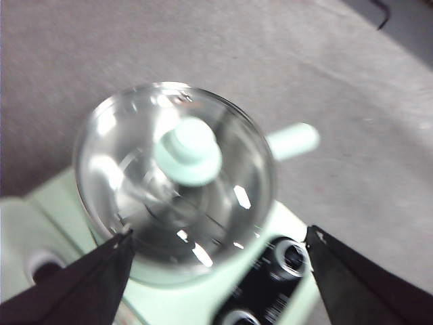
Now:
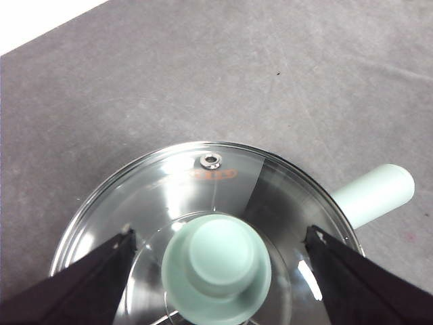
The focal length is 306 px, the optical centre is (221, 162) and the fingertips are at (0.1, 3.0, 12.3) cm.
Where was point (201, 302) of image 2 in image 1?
[178, 166]
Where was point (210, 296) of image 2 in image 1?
[185, 161]
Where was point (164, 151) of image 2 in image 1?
[153, 85]
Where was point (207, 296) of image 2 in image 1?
[183, 164]
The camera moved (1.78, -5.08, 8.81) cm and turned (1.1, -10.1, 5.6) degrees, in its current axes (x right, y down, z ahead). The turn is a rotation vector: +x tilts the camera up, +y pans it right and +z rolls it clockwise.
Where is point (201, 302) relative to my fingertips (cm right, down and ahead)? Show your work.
Match in image 1: (178, 166)
Lens distortion: small
With the camera's turn undone = (178, 166) rotated by (-1.1, 10.1, -5.6) degrees = (233, 173)
Parallax in y = 173 - 302 = -129 px
Pixels from centre = 173 - 162 = 11 px
Depth = (focal length * move down - pixels from centre * move ahead) / parallax = (306 * (-5.08) - 11 * 8.81) / (-129) = (-1554.48 - 96.91) / (-129) = -1651.39 / (-129) = 12.8 cm
Right of the camera = (x - centre x) * depth / focal length = (201 - 221) * 12.8 / 306 = -0.8 cm
Down from the camera = (y - centre y) * depth / focal length = (302 - 162) * 12.8 / 306 = 5.9 cm
Offset = (right, down, depth) - fingertips = (-0.8, 5.9, 12.8) - (0.1, 3.0, 12.3) = (-0.9, 2.9, 0.5) cm
Would closing now pinch that exact spot? no
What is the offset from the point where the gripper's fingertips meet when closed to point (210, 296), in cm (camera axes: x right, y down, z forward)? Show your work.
Match in image 1: (185, 161)
Lens distortion: small
With the camera's turn undone = (185, 161) rotated by (-1.1, 10.1, -5.6) degrees = (239, 168)
Parallax in y = 168 - 296 = -128 px
Pixels from centre = 168 - 162 = 6 px
Depth = (focal length * move down - pixels from centre * move ahead) / parallax = (306 * (-5.08) - 6 * 8.81) / (-128) = (-1554.48 - 52.86) / (-128) = -1607.34 / (-128) = 12.6 cm
Right of the camera = (x - centre x) * depth / focal length = (210 - 221) * 12.6 / 306 = -0.5 cm
Down from the camera = (y - centre y) * depth / focal length = (296 - 162) * 12.6 / 306 = 5.5 cm
Offset = (right, down, depth) - fingertips = (-0.5, 5.5, 12.6) - (0.1, 3.0, 12.3) = (-0.6, 2.5, 0.3) cm
Would closing now pinch that exact spot? no
